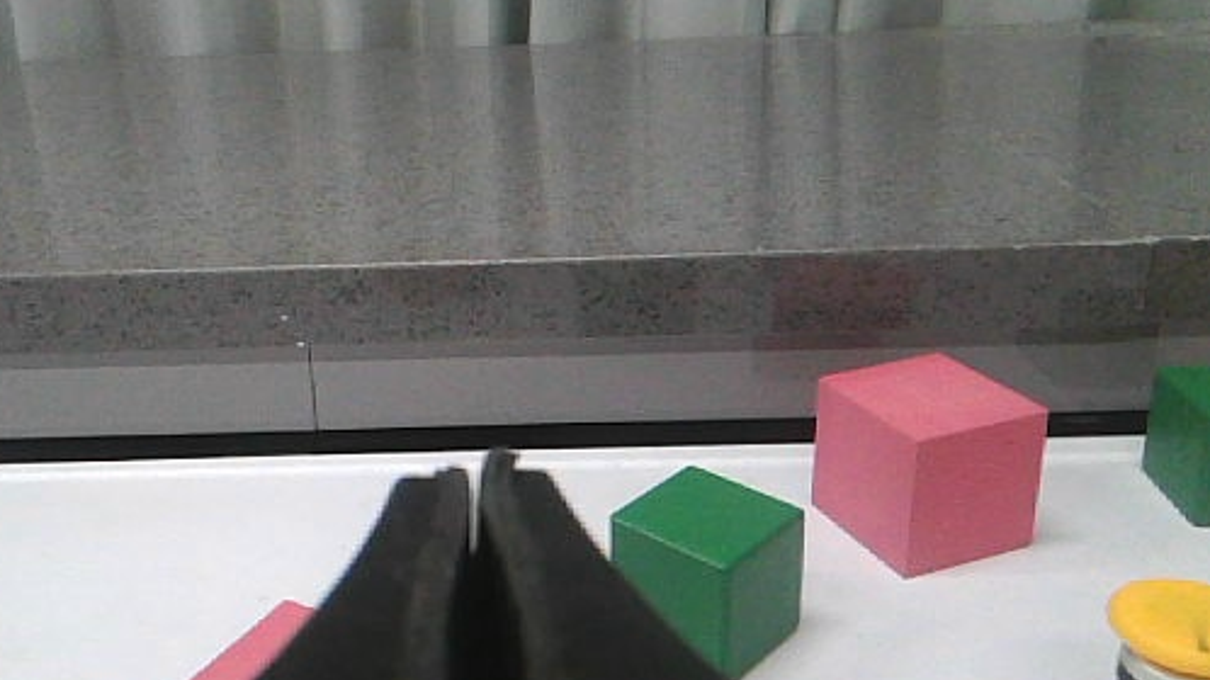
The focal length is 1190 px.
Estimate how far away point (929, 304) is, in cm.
52.9
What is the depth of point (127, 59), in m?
1.147
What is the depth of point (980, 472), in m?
0.451
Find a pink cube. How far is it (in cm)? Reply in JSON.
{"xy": [931, 450], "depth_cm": 44.0}
